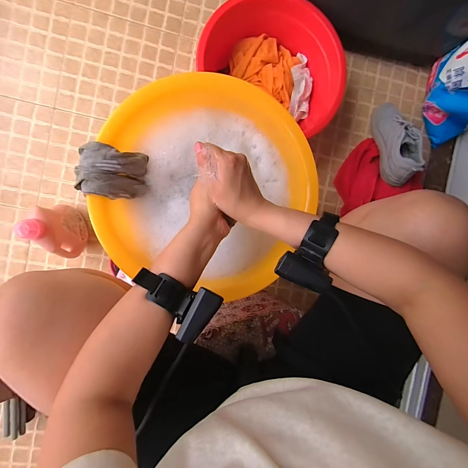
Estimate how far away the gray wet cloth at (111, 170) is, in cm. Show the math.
Edge pixels: (74, 169), (147, 169)
True span parallel to the image plane ≈ 12.4 cm
Apparent span = 147 - 74 = 73 px
Focal length ≈ 270 px
Distance = focal length · true span / apparent span = 270 · 12.4 / 73 = 45.9 cm
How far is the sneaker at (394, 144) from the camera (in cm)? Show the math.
Edge pixels: (386, 103), (403, 185)
True span parallel to the image plane ≈ 25.9 cm
Apparent span = √((403 - 386)² + (185 - 103)²) = 84 px
Distance = focal length · true span / apparent span = 270 · 25.9 / 84 = 83.2 cm
